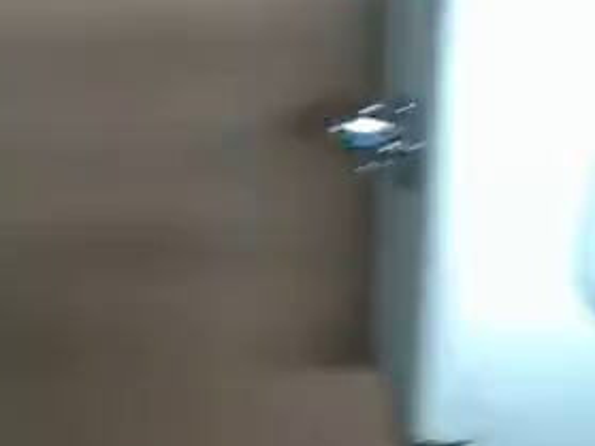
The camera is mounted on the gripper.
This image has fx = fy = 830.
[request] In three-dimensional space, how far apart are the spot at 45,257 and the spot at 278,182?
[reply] 13.5 centimetres
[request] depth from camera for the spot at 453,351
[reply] 30.5 centimetres
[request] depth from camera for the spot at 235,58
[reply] 42.3 centimetres
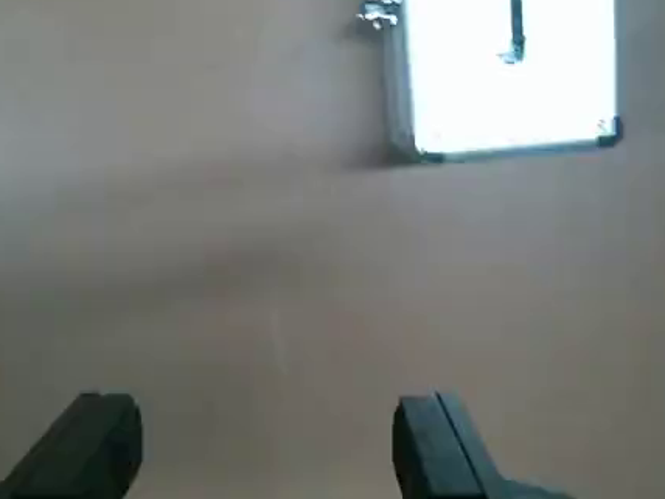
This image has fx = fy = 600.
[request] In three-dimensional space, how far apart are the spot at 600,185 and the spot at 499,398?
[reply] 24.7 centimetres
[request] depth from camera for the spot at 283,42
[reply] 57.5 centimetres
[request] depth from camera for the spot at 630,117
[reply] 58.9 centimetres
